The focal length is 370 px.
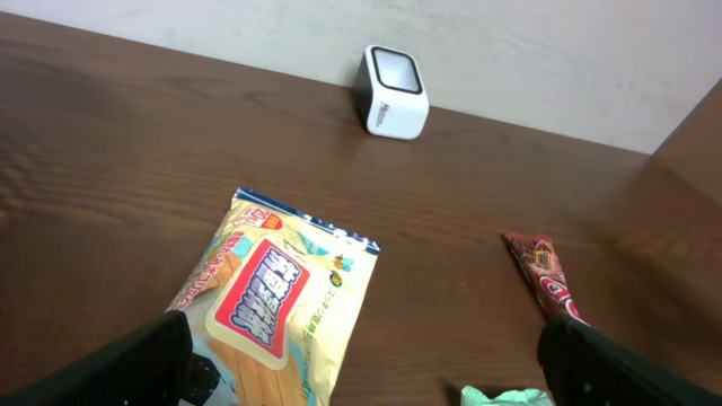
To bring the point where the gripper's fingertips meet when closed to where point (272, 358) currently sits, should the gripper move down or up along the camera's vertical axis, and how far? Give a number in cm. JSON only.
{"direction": "down", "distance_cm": 4.6}

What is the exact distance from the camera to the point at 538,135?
745mm

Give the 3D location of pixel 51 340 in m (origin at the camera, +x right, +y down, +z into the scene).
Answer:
(-0.179, 0.078, 0.207)

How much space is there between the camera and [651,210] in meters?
0.642

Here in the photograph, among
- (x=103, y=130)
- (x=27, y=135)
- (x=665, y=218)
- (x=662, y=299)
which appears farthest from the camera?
(x=665, y=218)

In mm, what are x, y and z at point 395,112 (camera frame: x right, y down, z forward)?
(43, -125, 497)

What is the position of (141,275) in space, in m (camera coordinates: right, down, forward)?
(-0.155, 0.050, 0.254)

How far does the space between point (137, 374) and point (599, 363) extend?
93 millimetres

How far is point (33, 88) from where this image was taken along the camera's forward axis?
1.198 ft

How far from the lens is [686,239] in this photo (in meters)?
0.594

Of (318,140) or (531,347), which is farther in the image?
(318,140)

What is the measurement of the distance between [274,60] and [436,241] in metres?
0.387

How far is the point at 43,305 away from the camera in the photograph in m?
0.220

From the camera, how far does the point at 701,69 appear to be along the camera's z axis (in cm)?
75.7

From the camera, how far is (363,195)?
15.96 inches

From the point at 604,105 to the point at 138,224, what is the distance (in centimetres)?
86.5

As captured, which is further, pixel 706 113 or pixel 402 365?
pixel 706 113

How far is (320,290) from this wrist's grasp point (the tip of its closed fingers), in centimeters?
17.0

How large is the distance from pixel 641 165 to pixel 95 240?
1005mm

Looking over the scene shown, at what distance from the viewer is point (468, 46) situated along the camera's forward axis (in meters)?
0.620

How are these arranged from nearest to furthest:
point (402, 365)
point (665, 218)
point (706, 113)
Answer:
point (402, 365)
point (665, 218)
point (706, 113)

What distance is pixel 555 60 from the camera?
0.670m

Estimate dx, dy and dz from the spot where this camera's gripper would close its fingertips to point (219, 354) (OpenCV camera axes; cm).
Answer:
(-6.8, 3.8, 7.9)

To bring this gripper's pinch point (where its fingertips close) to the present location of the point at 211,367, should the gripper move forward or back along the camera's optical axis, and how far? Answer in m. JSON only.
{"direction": "forward", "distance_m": 0.073}

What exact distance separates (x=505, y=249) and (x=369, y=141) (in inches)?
8.86

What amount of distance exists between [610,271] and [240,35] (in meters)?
0.596

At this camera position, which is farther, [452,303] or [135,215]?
[452,303]
